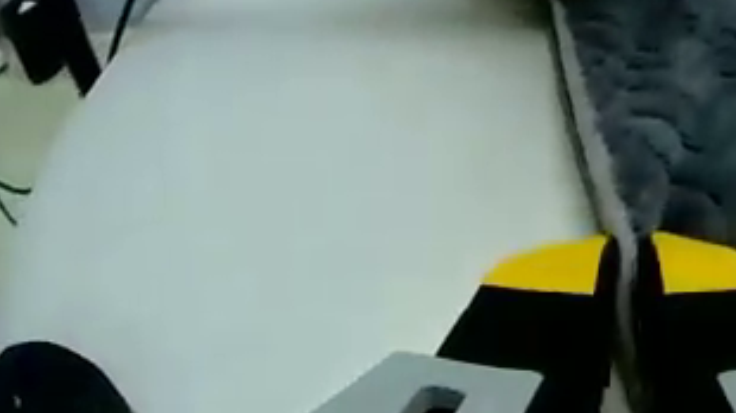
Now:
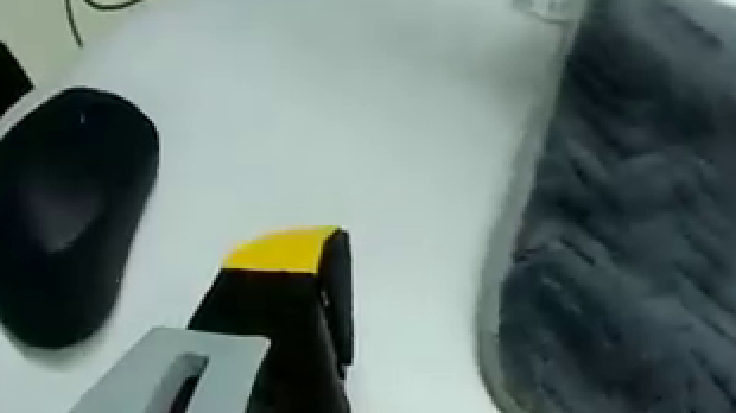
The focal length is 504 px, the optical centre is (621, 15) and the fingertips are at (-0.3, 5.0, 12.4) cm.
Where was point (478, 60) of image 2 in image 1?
[463, 54]
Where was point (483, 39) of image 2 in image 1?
[454, 30]
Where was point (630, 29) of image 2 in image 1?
out of view
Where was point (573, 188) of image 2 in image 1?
[655, 148]
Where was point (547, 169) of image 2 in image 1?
[615, 136]
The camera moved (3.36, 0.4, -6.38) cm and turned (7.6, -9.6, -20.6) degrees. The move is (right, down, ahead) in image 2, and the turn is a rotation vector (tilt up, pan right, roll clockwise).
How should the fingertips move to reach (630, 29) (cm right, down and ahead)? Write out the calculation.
Match in image 1: out of view, so can't triangulate
Depth ≈ 33.4 cm
Right of the camera = (x - centre x) * depth / focal length = (630 - 621) * 33.4 / 504 = 0.6 cm
Down from the camera = (y - centre y) * depth / focal length = (29 - 15) * 33.4 / 504 = 0.9 cm
From the fingertips = (right, down, depth) - fingertips = (0.6, 0.9, 33.4) - (-0.3, 5.0, 12.4) = (0.9, -4.1, 21.0) cm
If I closed now, would that point be between the fingertips? no
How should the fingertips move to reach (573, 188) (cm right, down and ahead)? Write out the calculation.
Match in image 1: (655, 148)
Lens distortion: small
Corrected for the turn = (655, 148) rotated by (-7.6, 9.6, 20.6) degrees = (678, 244)
Disparity in x = 678 - 573 = 105 px
Pixels from centre = 678 - 621 = 57 px
Depth = (focal length * move right - pixels from centre * move ahead) / disparity = (504 * 3.36 - 57 * (-6.38)) / 105 = (1693.44 - (-363.66)) / 105 = 2057.1 / 105 = 19.6 cm
Right of the camera ≈ -1.9 cm
Down from the camera ≈ 7.0 cm
From the fingertips = (right, down, depth) - fingertips = (-1.9, 7.0, 19.6) - (-0.3, 5.0, 12.4) = (-1.6, 2.0, 7.2) cm
If I closed now, would that point be between the fingertips? no
